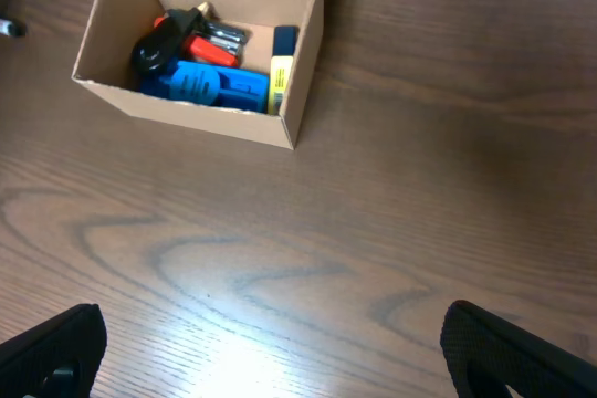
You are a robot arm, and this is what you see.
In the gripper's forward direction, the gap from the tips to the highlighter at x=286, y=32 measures 33.9 centimetres.
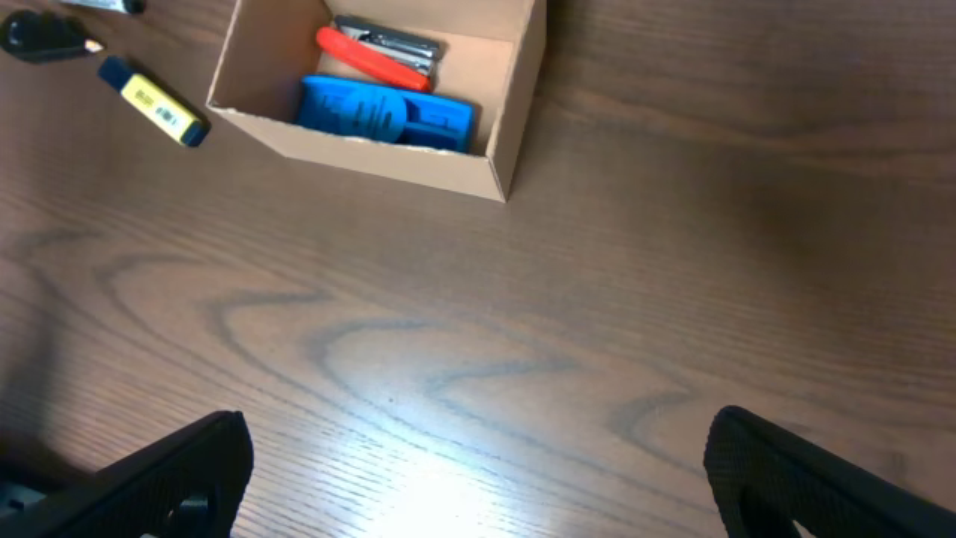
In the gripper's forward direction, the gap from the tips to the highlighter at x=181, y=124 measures 34.6 centimetres.
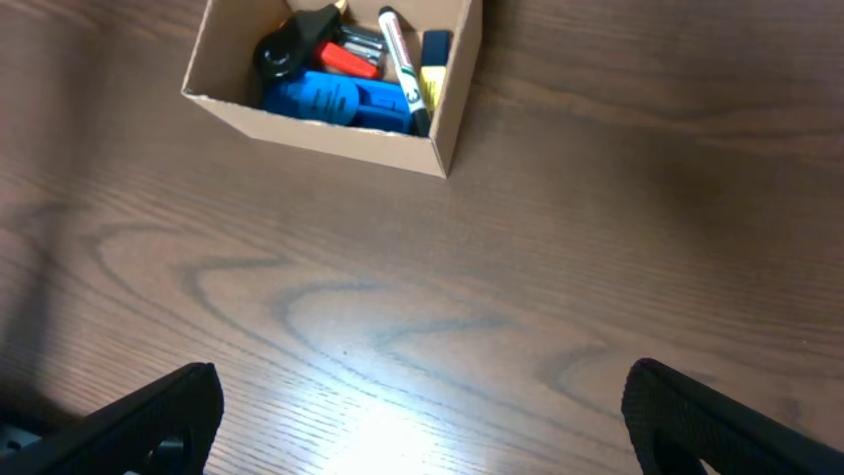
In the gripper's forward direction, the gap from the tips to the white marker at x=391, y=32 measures 32.7 centimetres.
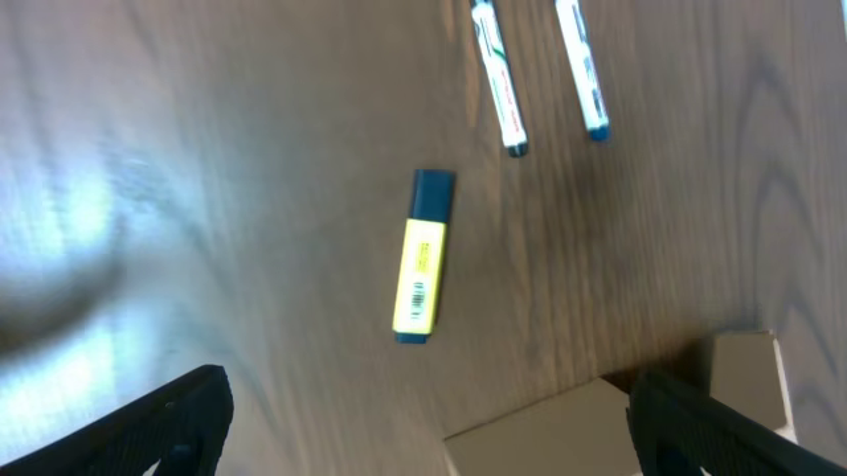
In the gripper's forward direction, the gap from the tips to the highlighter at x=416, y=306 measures 16.5 centimetres.
